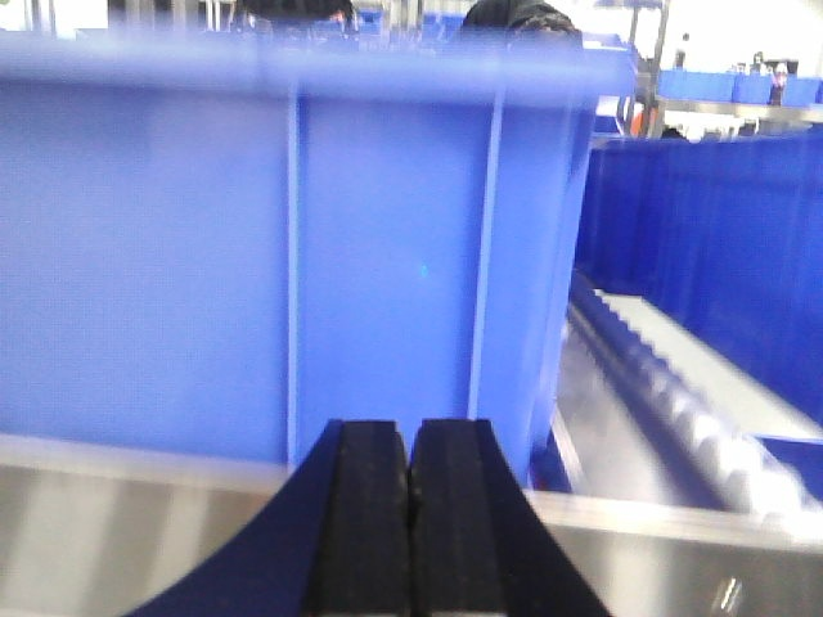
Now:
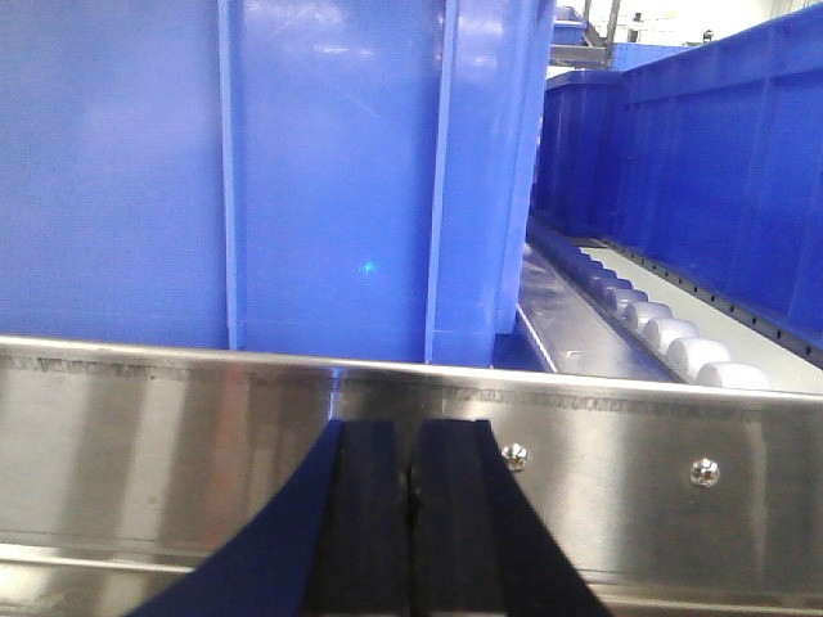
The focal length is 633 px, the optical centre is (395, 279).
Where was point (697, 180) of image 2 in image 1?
[734, 261]
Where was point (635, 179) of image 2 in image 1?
[674, 247]
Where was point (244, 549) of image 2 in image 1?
on the gripper
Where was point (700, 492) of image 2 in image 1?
out of view
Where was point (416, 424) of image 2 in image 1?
hidden
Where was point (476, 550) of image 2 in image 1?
on the gripper
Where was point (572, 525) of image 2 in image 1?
out of view
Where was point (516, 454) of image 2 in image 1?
hidden
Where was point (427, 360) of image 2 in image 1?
hidden
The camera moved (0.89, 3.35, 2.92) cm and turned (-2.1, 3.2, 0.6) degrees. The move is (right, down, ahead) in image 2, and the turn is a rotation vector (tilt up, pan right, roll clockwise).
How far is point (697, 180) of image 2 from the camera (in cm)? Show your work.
Match in image 1: (734, 261)
Lens distortion: small
Without the rotation = (734, 261) rotated by (2.1, -3.2, -0.6) degrees = (690, 235)
Disparity in y = 235 - 180 = 55 px
Pixels from centre = 235 - 279 = -44 px
Depth = (focal length * move down - pixels from centre * move ahead) / disparity = (633 * 3.35 - (-44) * 2.92) / 55 = (2120.55 - (-128.48)) / 55 = 2249.03 / 55 = 40.9 cm
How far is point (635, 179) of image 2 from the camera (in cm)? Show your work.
Match in image 1: (674, 247)
Lens distortion: small
Without the rotation = (674, 247) rotated by (2.1, -3.2, -0.6) degrees = (633, 222)
Disparity in y = 222 - 179 = 43 px
Pixels from centre = 222 - 279 = -57 px
Depth = (focal length * move down - pixels from centre * move ahead) / disparity = (633 * 3.35 - (-57) * 2.92) / 43 = (2120.55 - (-166.44)) / 43 = 2286.99 / 43 = 53.2 cm
